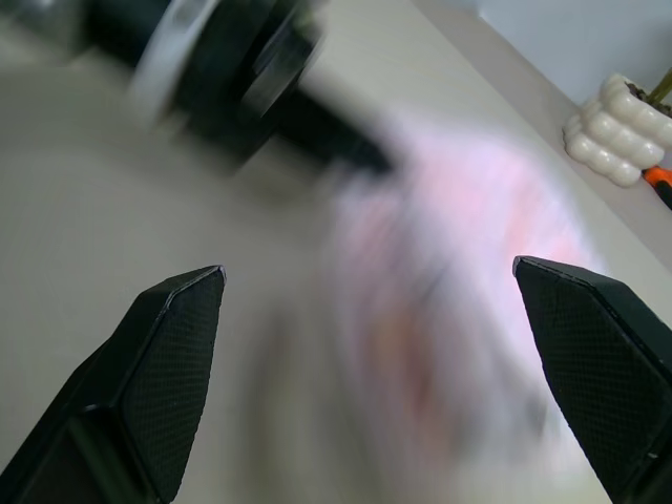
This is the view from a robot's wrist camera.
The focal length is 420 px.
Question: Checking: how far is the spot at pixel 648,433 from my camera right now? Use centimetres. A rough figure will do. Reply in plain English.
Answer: The z-distance from the camera to the spot at pixel 648,433 is 6 cm.

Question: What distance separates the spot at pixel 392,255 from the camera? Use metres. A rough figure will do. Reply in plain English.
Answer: From where the picture was taken, the spot at pixel 392,255 is about 0.22 m away.

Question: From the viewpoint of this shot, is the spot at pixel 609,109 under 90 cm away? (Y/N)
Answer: Y

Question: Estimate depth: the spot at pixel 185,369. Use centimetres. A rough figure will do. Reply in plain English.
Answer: Looking through the camera, the spot at pixel 185,369 is about 8 cm away.

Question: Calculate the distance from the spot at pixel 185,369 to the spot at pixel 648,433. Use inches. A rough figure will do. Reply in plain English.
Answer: The vector from the spot at pixel 185,369 to the spot at pixel 648,433 has a length of 3 in.

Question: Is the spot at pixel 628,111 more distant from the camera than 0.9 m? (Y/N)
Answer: N

